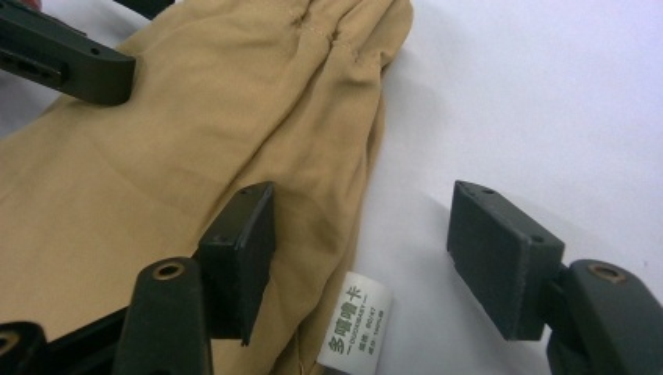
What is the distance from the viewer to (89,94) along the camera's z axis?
13.7 centimetres

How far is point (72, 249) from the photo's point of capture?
0.115 metres

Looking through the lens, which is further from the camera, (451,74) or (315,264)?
(451,74)

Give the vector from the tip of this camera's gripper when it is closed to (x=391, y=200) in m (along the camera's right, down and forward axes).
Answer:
(0.013, -0.002, 0.010)

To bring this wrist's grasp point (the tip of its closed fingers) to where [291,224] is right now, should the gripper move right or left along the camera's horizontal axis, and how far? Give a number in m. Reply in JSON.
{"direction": "left", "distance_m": 0.020}

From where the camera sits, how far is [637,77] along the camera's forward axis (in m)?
0.125

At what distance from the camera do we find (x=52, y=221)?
123 millimetres

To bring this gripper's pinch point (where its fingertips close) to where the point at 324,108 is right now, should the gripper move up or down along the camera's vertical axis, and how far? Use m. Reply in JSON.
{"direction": "up", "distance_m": 0.030}

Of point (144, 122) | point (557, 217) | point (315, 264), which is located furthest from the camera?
point (144, 122)

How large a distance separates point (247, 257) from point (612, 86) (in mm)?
143

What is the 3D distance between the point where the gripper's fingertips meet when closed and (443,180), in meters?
0.034

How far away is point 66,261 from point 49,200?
30 mm

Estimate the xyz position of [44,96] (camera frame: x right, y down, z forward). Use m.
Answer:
(-0.151, -0.048, 0.178)

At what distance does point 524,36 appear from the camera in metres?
0.141

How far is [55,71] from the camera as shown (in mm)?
134

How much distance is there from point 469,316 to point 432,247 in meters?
0.023

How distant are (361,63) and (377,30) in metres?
0.021

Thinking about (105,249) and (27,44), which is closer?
(105,249)

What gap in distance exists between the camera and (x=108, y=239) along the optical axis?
0.112 meters

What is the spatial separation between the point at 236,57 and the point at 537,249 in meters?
0.112

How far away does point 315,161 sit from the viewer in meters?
0.098

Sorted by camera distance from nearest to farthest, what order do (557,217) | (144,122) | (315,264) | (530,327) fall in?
(530,327) → (315,264) → (557,217) → (144,122)

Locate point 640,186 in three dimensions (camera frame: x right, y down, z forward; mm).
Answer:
(100, 0, 109)

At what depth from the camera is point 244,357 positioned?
8.6 centimetres

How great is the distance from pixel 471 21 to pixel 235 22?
0.332 ft

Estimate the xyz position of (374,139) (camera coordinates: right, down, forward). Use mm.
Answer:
(15, -16, 116)

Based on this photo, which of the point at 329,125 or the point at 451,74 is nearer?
the point at 329,125
